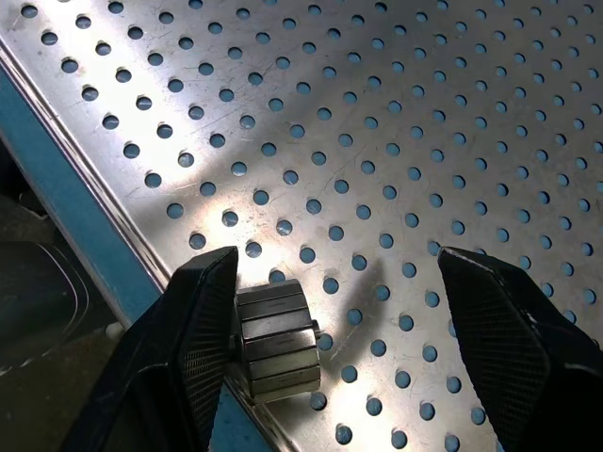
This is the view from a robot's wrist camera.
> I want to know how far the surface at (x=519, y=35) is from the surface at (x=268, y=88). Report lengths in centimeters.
Best guess: 15.1 cm.
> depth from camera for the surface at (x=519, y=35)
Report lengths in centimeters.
Around 20.4 cm.
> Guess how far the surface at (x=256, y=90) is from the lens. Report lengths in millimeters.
Looks like 165 mm.
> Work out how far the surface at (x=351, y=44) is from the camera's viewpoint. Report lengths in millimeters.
I'd say 180 mm.
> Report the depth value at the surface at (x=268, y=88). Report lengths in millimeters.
I'd say 166 mm.
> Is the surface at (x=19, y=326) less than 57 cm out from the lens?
Yes
